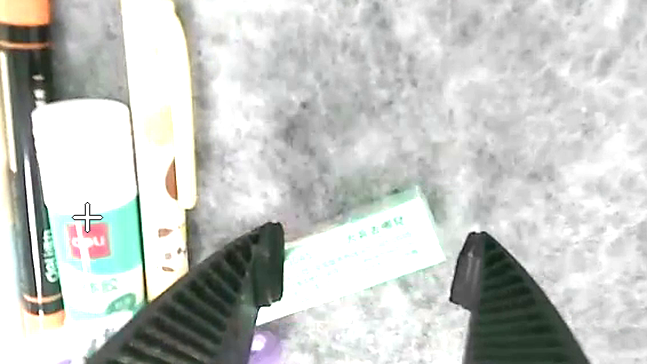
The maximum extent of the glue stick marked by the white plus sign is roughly 5 centimeters.
